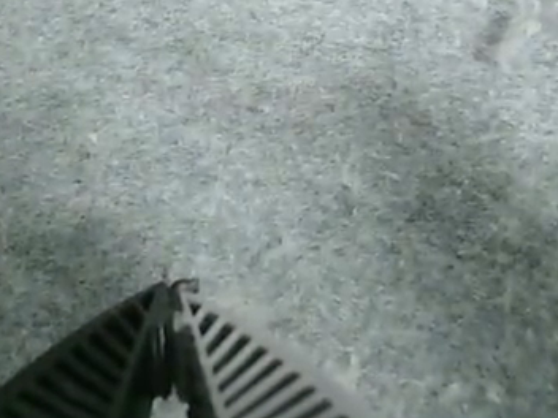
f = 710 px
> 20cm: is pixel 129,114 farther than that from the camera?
Yes
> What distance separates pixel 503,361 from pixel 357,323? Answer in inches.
About 1.6in.
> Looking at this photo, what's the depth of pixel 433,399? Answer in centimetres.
Estimated at 19.9cm.
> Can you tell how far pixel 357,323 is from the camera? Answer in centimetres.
That's 20.9cm.
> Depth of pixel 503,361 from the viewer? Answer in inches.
About 8.1in.
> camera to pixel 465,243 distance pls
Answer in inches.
Pixel 465,243 sits about 8.9in away.
